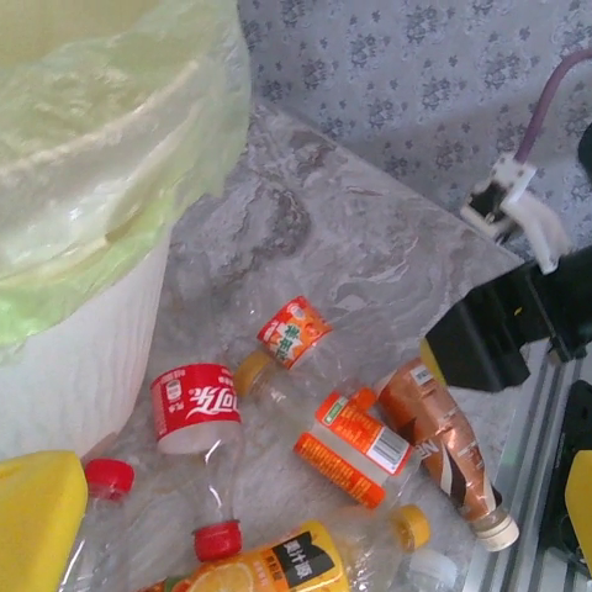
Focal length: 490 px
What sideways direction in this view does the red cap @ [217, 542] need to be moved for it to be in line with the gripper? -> right
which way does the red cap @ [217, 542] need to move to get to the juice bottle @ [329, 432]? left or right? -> right
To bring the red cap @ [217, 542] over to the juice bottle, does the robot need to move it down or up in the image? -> up
